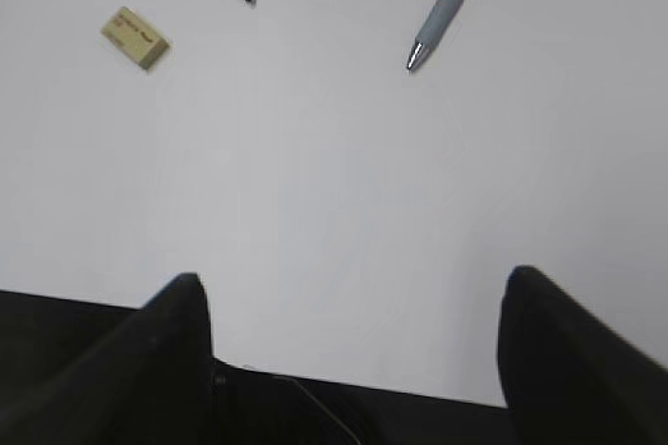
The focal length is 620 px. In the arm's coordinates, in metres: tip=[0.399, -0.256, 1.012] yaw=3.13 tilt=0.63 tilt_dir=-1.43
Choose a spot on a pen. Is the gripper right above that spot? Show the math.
Pen: pixel (434, 24)
Spot straight below the gripper: (394, 314)
Error right in the picture ≈ 0.026 m
Error up in the picture ≈ 0.160 m
Picture right, in the arm's axes = (cos(yaw), sin(yaw)) = (cos(3.13), sin(3.13)) = (-1.000, 0.012)
Picture up, in the arm's axes = (-sin(yaw), cos(yaw)) = (-0.012, -1.000)
Move = error right · picture right + error up · picture up = 0.026 · (-1.000, 0.012) + 0.160 · (-0.012, -1.000) = (-0.028, -0.160) m
Goal = tip + move = (0.399, -0.256) + (-0.028, -0.160) = (0.371, -0.416) m
Distance to move = √((-0.028)² + (-0.160)²) = 0.162 m
Lined up (within 0.02 m)? 0.162 ≥ 0.02, so no
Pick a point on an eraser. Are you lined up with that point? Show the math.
Eraser: pixel (128, 31)
Spot straight below the gripper: (394, 314)
Error right in the picture ≈ -0.150 m
Error up in the picture ≈ 0.162 m
Picture right, in the arm's axes = (cos(yaw), sin(yaw)) = (cos(3.13), sin(3.13)) = (-1.000, 0.012)
Picture up, in the arm's axes = (-sin(yaw), cos(yaw)) = (-0.012, -1.000)
Move = error right · picture right + error up · picture up = -0.150 · (-1.000, 0.012) + 0.162 · (-0.012, -1.000) = (0.148, -0.164) m
Goal = tip + move = (0.399, -0.256) + (0.148, -0.164) = (0.547, -0.420) m
Distance to move = √(0.148² + (-0.164)²) = 0.221 m
Lined up (within 0.02 m)? 0.221 ≥ 0.02, so no
